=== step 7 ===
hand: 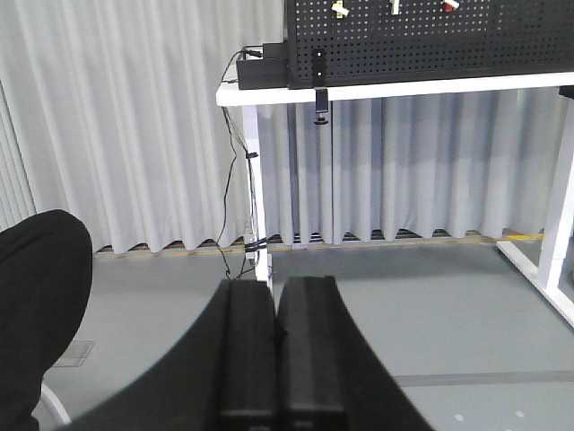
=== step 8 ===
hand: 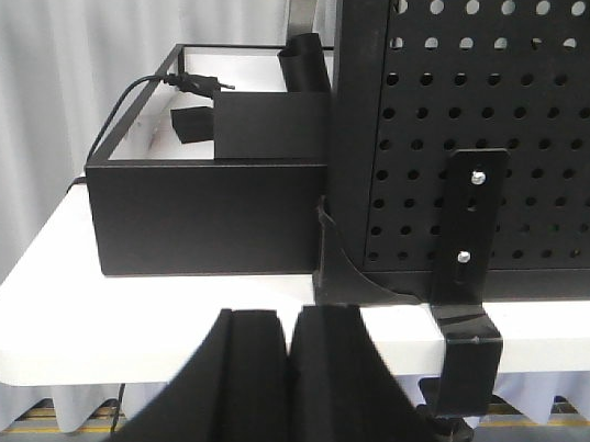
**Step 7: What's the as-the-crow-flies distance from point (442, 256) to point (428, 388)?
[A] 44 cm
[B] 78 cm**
B

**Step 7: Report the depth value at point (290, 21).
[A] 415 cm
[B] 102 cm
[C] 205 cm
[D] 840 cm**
B

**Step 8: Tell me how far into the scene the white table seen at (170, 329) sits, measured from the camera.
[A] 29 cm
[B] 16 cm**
A

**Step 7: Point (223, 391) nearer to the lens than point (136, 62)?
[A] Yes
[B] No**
A

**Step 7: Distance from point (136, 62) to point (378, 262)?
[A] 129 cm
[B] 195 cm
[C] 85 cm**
A

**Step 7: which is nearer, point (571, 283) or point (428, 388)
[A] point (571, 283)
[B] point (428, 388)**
B

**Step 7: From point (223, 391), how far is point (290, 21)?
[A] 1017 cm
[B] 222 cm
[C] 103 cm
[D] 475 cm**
C

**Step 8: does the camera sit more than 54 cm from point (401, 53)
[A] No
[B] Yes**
A

